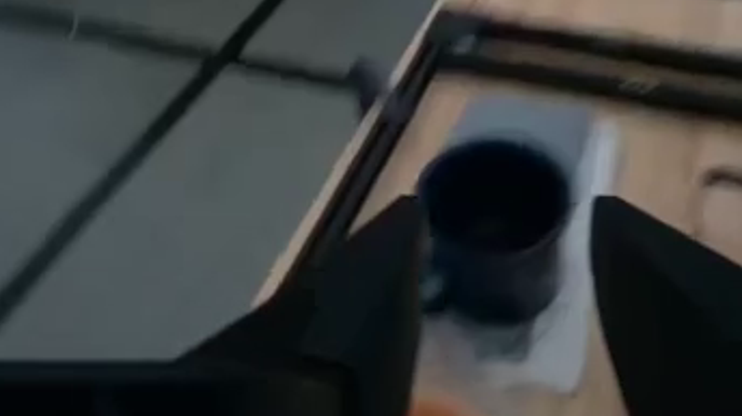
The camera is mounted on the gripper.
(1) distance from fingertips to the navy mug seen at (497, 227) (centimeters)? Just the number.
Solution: 40.3
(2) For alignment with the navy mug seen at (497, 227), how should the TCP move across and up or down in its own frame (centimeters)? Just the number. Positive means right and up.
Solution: 1.8, -19.5
